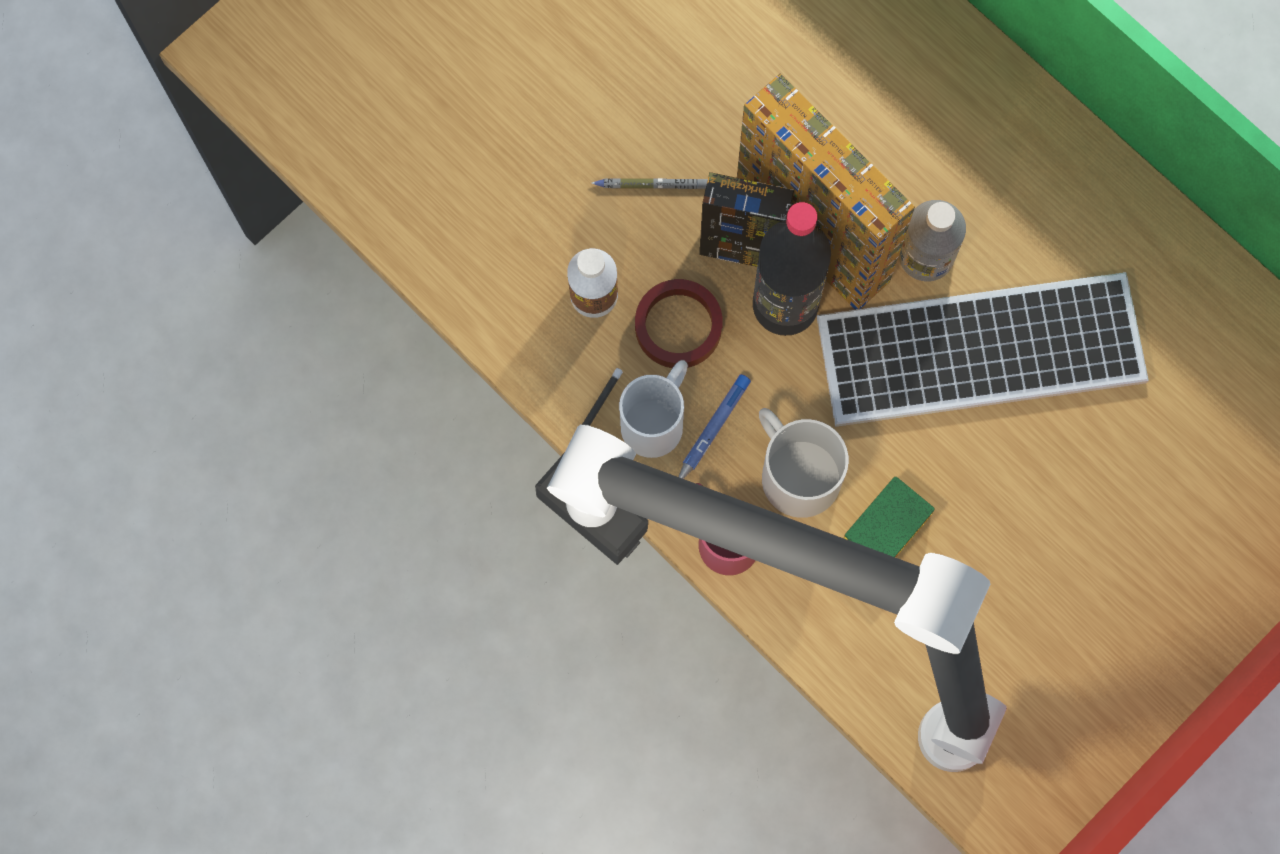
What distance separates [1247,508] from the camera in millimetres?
2476

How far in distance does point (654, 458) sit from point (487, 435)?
2.472 feet

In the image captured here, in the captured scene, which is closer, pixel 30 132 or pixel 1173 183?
pixel 1173 183

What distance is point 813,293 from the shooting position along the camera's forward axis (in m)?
2.395

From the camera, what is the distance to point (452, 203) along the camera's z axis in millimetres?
2570

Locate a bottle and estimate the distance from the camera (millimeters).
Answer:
(791, 272), 2331 millimeters

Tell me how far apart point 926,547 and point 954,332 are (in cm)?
24.8

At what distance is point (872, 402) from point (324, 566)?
100.7 cm

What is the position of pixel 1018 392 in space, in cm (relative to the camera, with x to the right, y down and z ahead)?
(42.7, -3.9, 249.6)

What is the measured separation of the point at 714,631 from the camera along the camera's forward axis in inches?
123.55

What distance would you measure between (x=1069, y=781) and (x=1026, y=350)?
1.585 ft

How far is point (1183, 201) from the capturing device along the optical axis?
2.564 m

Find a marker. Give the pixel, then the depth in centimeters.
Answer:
(714, 425), 248.8 centimeters

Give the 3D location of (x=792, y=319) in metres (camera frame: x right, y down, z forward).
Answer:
(0.170, -0.120, 2.466)

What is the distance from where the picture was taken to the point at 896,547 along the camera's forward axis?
2.433m

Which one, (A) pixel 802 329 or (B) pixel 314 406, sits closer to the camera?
(A) pixel 802 329

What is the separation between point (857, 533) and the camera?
243.7cm

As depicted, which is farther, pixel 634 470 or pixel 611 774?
pixel 611 774

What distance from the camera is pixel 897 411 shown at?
2492 millimetres
